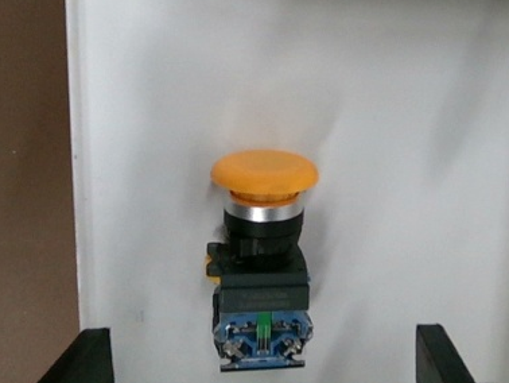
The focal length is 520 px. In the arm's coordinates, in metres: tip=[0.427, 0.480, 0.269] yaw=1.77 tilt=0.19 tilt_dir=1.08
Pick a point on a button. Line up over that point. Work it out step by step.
Button: at (263, 252)
Going straight down, the gripper lands at: (259, 301)
Gap right in the image ≈ 0.002 m
Gap up in the image ≈ 0.016 m
Image right, in the arm's axes = (cos(yaw), sin(yaw)) = (cos(1.77), sin(1.77)) = (-0.198, 0.980)
Image up, in the arm's axes = (-sin(yaw), cos(yaw)) = (-0.980, -0.198)
Move = gap right × image right + gap up × image up = 0.002 × (-0.198, 0.980) + 0.016 × (-0.980, -0.198) = (-0.016, -0.001) m
Target = tip + move = (0.427, 0.480) + (-0.016, -0.001) = (0.411, 0.479) m
Distance to move = √((-0.016)² + (-0.001)²) = 0.016 m
Lined up before moving (within 0.02 m)? 0.016 < 0.02, so yes
